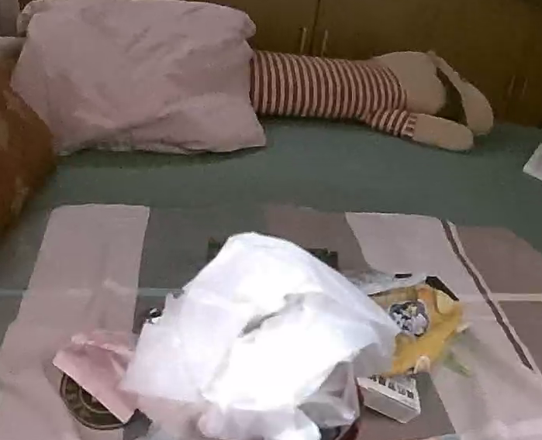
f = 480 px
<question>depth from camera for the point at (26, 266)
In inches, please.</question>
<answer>Its depth is about 19.2 in.</answer>
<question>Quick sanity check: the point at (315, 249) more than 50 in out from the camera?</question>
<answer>No.</answer>
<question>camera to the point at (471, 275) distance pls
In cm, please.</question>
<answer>About 58.2 cm.</answer>
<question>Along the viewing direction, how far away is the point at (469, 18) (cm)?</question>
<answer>I'd say 138.4 cm.</answer>
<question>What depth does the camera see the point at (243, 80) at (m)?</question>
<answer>Close to 0.972 m.</answer>
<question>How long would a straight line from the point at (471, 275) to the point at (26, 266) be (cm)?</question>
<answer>Somewhere around 54.4 cm.</answer>
